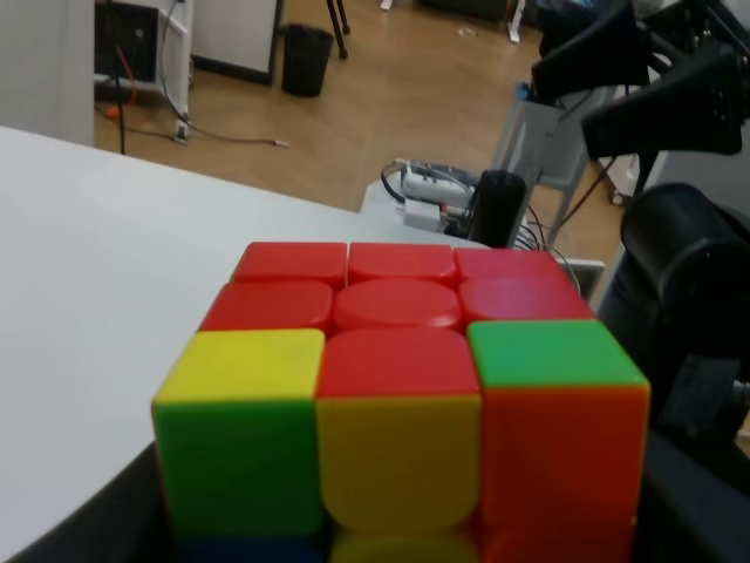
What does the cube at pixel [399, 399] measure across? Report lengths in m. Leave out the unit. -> 0.018
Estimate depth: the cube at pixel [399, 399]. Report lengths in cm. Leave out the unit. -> 7.7
